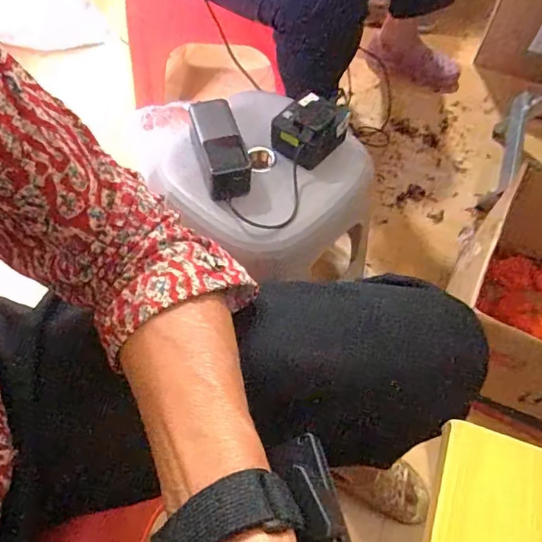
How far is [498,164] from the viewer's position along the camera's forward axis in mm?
1085

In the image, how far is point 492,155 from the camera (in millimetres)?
1105

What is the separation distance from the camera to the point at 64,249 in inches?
11.28

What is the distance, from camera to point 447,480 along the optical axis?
26.4 cm

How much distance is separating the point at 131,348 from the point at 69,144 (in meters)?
0.117

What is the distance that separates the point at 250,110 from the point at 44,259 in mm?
485

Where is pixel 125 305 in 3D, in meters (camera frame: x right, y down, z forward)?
(-0.086, 0.020, 0.268)

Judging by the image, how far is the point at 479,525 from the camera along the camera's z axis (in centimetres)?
25.1

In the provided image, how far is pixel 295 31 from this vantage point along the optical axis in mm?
844

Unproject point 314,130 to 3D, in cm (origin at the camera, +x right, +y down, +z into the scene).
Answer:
(4.7, -17.3, 62.0)

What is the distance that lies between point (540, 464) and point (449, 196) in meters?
0.865

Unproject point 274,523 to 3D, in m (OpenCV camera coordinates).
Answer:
(0.000, 0.098, 0.182)

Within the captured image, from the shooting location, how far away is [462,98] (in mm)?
1216

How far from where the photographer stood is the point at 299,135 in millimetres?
626

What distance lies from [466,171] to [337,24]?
45.6cm

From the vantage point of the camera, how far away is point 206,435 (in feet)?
0.698

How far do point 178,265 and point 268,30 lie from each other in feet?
2.142

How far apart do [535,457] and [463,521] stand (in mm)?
51
